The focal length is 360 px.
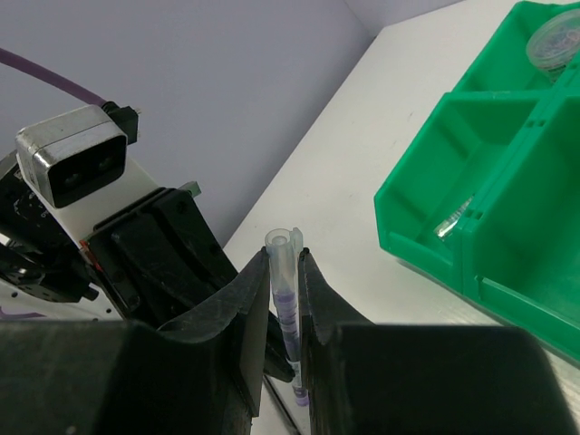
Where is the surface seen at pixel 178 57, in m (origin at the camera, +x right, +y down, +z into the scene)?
(-0.242, -0.317, 0.712)

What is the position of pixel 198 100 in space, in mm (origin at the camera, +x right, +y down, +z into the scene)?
(-210, -242, 746)

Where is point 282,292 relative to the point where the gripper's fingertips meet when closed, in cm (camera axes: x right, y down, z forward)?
(-0.1, 1.4, 0.3)

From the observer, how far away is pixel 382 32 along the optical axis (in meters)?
0.826

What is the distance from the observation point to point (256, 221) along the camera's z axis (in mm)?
747

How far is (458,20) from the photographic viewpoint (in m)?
0.616

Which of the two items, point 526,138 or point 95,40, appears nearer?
point 526,138

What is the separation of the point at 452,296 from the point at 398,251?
7.0 centimetres

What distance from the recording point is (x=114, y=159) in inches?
7.28

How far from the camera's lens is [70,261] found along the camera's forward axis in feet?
0.851

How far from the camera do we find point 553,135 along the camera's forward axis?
27.6cm

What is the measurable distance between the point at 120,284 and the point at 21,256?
0.416 feet

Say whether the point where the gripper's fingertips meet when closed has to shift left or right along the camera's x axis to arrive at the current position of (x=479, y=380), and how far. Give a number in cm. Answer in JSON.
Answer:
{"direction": "right", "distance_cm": 2.2}

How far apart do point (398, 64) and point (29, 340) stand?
0.750m

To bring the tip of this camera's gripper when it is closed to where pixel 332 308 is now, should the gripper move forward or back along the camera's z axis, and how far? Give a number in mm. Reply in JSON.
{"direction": "back", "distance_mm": 62}

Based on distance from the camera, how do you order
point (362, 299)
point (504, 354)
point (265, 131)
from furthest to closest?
point (265, 131), point (362, 299), point (504, 354)

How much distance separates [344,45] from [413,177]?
0.610 meters

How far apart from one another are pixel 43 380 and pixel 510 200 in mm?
311

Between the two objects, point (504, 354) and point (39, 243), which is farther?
point (39, 243)

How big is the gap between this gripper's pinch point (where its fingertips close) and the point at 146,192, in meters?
0.110

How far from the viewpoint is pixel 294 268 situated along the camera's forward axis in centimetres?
14.7

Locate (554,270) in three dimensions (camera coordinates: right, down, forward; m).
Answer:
(0.208, 0.045, 0.286)

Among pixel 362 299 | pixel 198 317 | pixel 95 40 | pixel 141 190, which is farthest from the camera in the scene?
pixel 95 40

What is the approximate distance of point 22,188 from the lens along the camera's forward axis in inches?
8.42

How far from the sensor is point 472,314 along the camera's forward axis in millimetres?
320

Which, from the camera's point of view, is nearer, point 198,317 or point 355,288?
point 198,317

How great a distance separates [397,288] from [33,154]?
13.72 inches
